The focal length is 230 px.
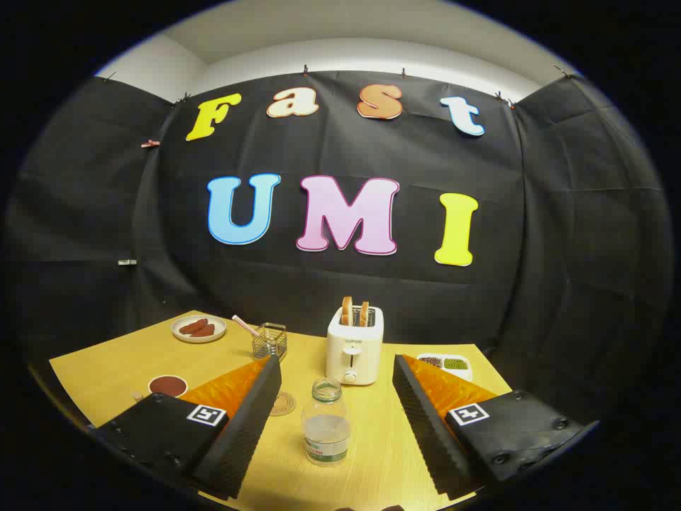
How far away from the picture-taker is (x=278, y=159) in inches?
32.31

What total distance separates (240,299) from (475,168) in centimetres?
112.0

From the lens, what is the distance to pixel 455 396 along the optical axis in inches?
3.08

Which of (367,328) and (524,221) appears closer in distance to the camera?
(367,328)

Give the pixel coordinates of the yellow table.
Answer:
[107, 369]

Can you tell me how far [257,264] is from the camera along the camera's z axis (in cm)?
83.1

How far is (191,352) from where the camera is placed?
522 millimetres

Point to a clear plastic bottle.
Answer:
(325, 422)

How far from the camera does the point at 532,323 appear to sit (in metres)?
0.63

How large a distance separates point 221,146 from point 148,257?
2.396ft

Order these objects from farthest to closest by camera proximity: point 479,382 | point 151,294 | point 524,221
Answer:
point 151,294
point 524,221
point 479,382

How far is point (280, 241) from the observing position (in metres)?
0.82

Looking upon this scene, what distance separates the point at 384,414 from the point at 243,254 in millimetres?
763

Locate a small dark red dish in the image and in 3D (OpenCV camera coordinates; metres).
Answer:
(167,385), at (-0.304, 0.256, 0.255)

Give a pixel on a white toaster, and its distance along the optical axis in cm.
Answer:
(355, 345), 43.5 cm

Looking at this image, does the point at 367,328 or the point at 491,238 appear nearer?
the point at 367,328

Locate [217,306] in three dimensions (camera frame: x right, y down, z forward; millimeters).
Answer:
(-539, 253, 893)

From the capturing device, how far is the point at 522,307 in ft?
2.26

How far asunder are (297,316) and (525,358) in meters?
0.94

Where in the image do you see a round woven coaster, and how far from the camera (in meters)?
(284, 404), 0.341 meters

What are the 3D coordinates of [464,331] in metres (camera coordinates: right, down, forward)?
(0.477, 0.331, 0.758)

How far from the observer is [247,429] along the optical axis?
6.3cm
